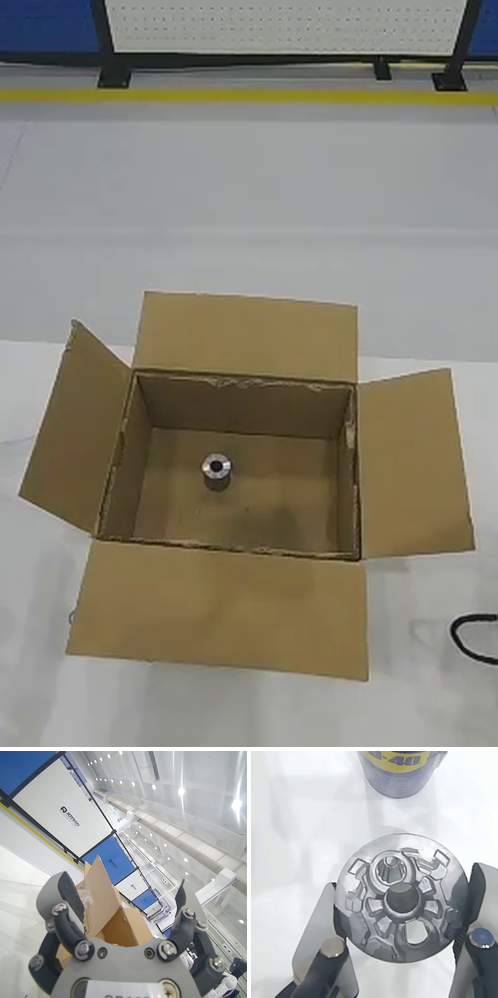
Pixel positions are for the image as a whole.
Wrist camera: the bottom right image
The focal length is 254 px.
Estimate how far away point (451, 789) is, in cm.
16.4
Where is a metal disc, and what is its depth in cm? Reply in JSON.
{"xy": [401, 899], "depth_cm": 10.4}
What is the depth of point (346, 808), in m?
0.16
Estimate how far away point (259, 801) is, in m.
0.16
